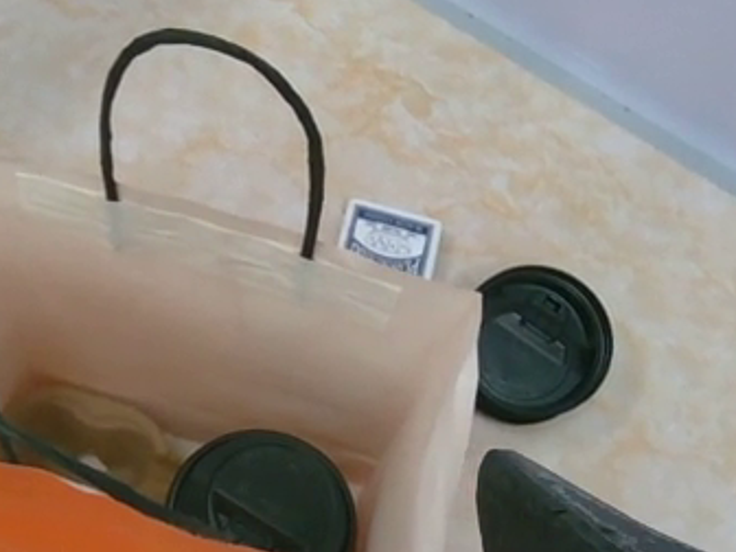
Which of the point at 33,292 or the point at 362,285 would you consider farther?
the point at 33,292

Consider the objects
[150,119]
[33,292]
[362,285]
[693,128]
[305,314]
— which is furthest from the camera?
[693,128]

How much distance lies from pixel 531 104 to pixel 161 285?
1.400 ft

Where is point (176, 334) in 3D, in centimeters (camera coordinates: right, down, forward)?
(-8.9, 2.7, 42.9)

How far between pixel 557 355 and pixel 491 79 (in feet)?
0.82

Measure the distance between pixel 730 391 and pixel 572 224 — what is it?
151 millimetres

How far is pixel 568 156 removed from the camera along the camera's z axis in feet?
2.38

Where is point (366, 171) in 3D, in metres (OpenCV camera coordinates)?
(-0.003, -0.073, 0.690)

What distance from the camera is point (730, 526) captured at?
608 mm

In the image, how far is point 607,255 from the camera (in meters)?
0.69

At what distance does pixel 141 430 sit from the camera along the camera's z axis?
0.52m

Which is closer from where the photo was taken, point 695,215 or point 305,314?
point 305,314

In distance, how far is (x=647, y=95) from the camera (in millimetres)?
750

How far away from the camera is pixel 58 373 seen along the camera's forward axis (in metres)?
0.49

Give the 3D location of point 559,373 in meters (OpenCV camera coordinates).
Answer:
(0.114, 0.060, 0.596)

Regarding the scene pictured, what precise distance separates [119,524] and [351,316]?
121 millimetres

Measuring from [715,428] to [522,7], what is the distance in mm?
343

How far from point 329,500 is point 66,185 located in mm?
195

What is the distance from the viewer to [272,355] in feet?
1.40

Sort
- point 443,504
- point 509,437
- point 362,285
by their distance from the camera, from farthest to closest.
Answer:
point 509,437 > point 362,285 > point 443,504

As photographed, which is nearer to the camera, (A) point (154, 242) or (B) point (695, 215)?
(A) point (154, 242)

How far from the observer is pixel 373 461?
0.47 meters

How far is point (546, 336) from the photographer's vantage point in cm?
60.1
